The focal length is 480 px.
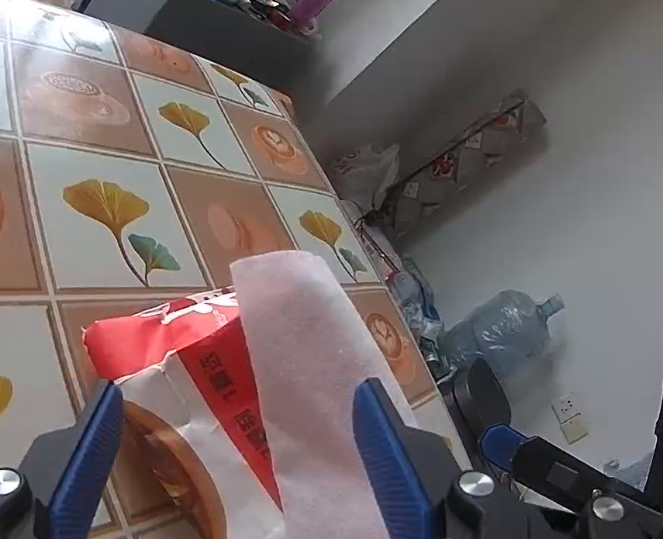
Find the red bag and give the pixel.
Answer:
[170, 359]

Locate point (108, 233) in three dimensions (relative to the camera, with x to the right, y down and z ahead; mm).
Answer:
(-113, -19, 225)

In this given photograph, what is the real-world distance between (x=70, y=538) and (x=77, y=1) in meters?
1.244

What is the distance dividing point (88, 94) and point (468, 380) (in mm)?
1194

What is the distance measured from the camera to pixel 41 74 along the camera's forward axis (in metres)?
0.249

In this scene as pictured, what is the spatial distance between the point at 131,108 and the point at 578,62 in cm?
174.5

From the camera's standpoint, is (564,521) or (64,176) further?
(64,176)

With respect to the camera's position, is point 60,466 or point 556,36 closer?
point 60,466

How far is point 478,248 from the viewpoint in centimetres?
174.9

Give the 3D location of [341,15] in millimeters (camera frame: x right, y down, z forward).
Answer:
(63, -779, 1333)

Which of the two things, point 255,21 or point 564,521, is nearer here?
point 564,521

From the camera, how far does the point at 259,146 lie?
1.340 feet

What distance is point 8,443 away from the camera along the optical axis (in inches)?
5.17

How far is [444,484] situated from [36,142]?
25.1 centimetres

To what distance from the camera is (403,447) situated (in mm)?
93

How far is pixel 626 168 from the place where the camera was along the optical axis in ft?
4.734

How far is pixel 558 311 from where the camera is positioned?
148.7cm

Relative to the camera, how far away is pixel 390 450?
0.307ft
